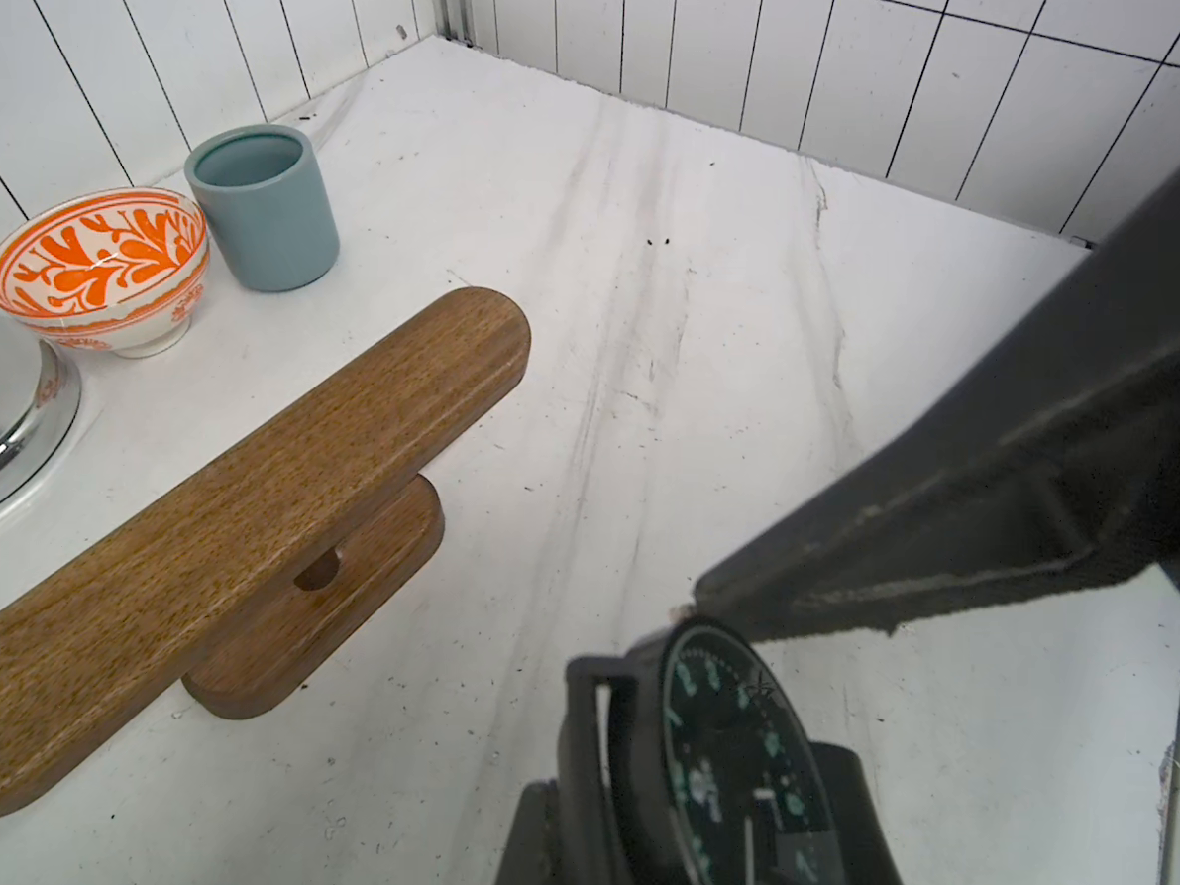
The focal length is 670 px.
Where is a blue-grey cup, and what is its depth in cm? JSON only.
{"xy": [276, 250], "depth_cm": 41.9}
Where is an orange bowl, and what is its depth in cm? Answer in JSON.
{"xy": [91, 275], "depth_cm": 40.3}
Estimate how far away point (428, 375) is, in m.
0.277
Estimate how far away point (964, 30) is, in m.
0.498
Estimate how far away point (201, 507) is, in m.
0.235
